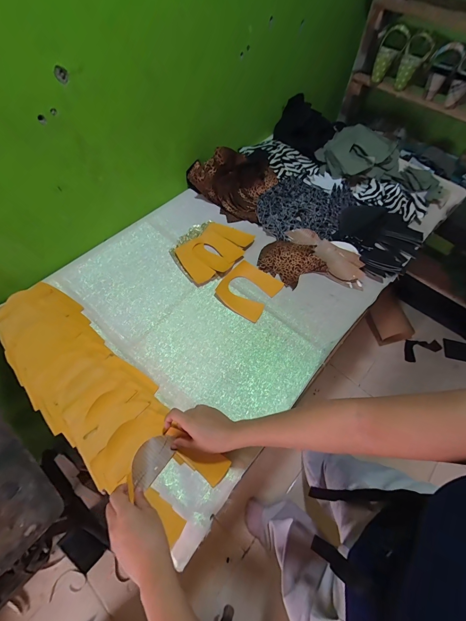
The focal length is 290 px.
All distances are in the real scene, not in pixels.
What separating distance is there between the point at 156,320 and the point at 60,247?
0.280 meters

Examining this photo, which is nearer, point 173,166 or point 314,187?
point 173,166

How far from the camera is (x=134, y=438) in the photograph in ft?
1.636

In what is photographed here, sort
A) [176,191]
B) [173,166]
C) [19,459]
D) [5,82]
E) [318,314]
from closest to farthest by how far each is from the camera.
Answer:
[5,82], [19,459], [318,314], [173,166], [176,191]

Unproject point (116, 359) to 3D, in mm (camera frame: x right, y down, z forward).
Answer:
(-235, 98, 576)

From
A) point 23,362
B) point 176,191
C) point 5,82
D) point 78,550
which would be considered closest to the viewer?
point 5,82

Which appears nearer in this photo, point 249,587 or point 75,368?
point 75,368

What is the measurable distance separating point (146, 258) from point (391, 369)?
50.05 inches

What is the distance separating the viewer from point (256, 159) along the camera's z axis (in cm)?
79.8

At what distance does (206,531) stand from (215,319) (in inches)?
14.83

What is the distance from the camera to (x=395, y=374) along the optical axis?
4.534ft

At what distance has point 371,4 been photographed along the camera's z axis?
961 mm

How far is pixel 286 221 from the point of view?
2.518 feet

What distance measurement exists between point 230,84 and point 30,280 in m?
1.277

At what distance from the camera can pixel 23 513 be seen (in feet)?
1.460

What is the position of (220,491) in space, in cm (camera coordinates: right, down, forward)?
(-2.0, 30.3, 47.8)

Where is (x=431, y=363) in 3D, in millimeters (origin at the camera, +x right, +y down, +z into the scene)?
(994, 263, 1426)

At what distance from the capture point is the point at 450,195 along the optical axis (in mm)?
879

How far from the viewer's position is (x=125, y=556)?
0.355m

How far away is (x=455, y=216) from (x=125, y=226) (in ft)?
3.634

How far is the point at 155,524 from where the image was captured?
0.385 metres

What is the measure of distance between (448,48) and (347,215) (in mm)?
721

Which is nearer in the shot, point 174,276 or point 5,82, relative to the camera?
point 5,82
